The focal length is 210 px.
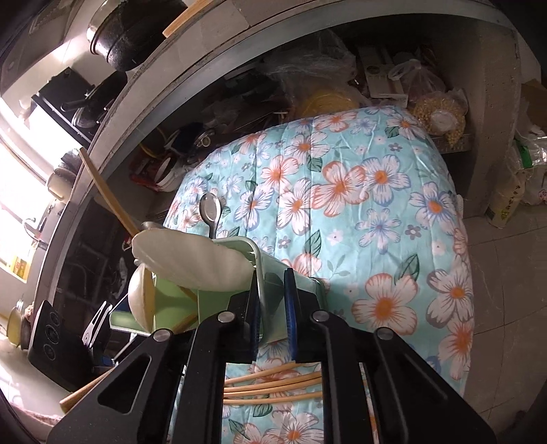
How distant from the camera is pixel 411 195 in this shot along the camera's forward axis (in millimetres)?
194

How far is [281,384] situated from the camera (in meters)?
0.176

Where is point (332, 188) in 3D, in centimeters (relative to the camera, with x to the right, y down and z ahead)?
(7.5, -4.5, 24.6)

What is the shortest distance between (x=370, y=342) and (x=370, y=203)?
0.588ft

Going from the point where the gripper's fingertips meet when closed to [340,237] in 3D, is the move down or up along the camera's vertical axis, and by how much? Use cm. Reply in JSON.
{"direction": "up", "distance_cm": 2.3}

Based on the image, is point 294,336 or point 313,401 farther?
point 313,401

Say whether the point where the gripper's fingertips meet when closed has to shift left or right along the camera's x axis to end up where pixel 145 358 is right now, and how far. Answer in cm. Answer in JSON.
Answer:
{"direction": "left", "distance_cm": 4.7}

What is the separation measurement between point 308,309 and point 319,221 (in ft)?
0.535

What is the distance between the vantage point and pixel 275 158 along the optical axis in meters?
0.318

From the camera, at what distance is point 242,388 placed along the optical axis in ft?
0.627

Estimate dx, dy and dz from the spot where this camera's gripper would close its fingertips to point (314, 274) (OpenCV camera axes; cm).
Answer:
(4.7, 1.7, 9.5)

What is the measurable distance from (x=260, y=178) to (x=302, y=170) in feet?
0.255

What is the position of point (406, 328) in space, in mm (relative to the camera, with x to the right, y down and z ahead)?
(120, 91, 142)

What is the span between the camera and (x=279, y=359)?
19.4 centimetres

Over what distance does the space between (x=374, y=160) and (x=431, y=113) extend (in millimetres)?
272

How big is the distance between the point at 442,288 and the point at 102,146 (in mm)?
697

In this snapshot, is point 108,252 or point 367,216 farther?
point 108,252

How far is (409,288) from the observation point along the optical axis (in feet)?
0.512

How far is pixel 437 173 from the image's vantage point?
7.58 inches

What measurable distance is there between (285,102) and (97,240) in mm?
1415

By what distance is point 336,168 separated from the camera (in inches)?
10.00

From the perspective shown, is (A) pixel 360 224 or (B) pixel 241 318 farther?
(A) pixel 360 224

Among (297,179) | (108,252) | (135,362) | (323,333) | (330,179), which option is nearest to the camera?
(135,362)

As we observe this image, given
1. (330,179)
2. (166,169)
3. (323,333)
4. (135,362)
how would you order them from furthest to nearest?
(166,169) > (330,179) > (323,333) > (135,362)

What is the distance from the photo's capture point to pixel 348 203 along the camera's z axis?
227 mm

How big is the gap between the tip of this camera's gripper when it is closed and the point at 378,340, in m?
0.077

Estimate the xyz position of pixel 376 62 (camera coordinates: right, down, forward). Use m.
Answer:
(0.302, -0.466, 0.407)
